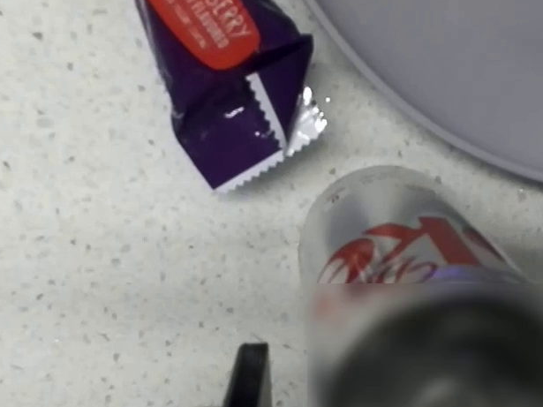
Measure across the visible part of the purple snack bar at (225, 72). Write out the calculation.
Real span ≈ 4.2 cm
Edges: (166, 90), (313, 47)
Span in the image = √((313 − 166)² + (90 − 47)²) = 153 px
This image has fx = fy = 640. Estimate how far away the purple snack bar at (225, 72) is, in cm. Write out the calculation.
Distance = focal length × real span / span in the image = 640 × 4.2 / 153 = 17.6 cm
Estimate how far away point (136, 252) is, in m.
0.22
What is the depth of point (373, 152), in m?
0.21
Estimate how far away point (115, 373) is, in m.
0.24
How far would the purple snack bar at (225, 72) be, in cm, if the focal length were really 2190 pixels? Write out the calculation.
Distance = focal length × real span / span in the image = 2190 × 4.2 / 153 = 60.1 cm
